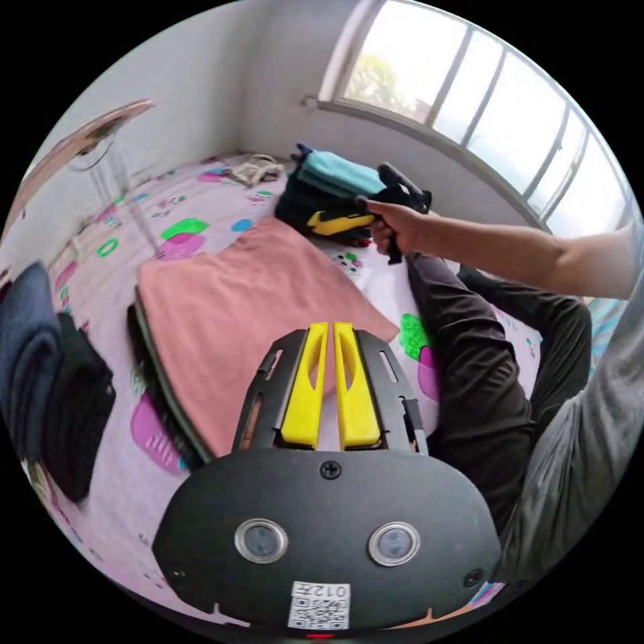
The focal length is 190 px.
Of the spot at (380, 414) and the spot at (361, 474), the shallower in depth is the spot at (361, 474).
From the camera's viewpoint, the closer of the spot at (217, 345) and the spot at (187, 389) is the spot at (187, 389).
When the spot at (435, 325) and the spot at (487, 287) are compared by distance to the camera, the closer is the spot at (435, 325).
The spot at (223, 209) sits 59 centimeters from the camera.
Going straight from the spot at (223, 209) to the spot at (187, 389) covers 69 centimeters.
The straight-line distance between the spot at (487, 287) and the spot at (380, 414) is 82 centimeters.
